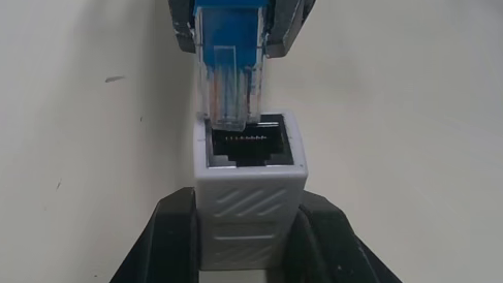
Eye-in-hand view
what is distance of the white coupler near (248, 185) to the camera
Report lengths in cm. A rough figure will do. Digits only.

7

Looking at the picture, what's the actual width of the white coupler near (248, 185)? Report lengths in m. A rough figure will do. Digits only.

0.02

